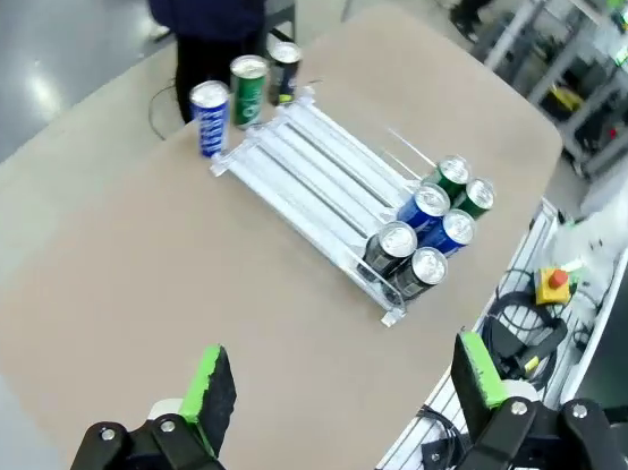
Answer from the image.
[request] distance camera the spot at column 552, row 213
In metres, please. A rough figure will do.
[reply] 0.97 m
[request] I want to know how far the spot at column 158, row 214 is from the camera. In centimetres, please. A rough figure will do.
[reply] 60 cm
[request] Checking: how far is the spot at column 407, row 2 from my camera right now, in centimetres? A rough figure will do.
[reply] 244 cm
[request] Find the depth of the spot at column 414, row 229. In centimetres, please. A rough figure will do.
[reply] 58 cm
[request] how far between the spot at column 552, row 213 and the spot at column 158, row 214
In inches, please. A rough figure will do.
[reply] 37 in
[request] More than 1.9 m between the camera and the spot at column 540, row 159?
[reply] no
